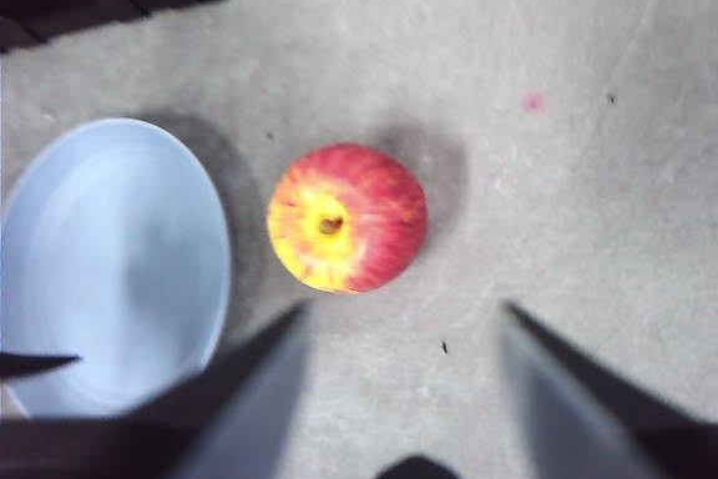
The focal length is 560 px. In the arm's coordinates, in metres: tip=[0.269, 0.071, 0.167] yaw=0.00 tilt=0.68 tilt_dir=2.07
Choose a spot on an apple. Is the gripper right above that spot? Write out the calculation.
Apple: at (349, 217)
Going straight down, the gripper lands at: (520, 321)
Offset right in the image ≈ -0.063 m
Offset up in the image ≈ 0.044 m
Image right, in the arm's axes = (cos(yaw), sin(yaw)) = (cos(0.00), sin(0.00)) = (1.000, 0.000)
Image up, in the arm's axes = (-sin(yaw), cos(yaw)) = (0.000, 1.000)
Move = offset right × image right + offset up × image up = -0.063 × (1.000, 0.000) + 0.044 × (0.000, 1.000) = (-0.063, 0.044) m
Goal = tip + move = (0.269, 0.071) + (-0.063, 0.044) = (0.206, 0.115) m
Distance to move = √((-0.063)² + 0.044²) = 0.077 m
Lined up (within 0.02 m)? 0.077 ≥ 0.02, so no
